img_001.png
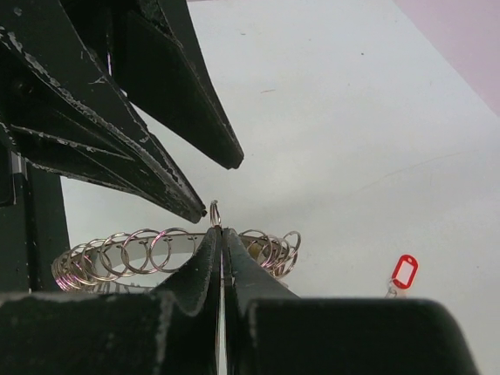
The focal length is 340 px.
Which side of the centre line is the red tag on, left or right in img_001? right
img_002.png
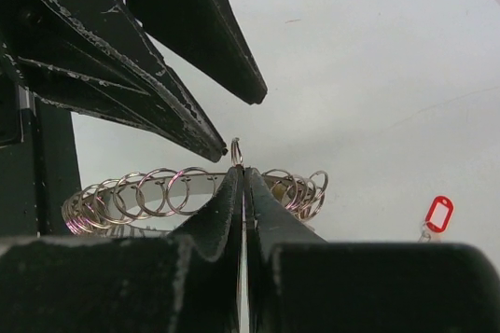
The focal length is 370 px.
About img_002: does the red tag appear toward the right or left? right
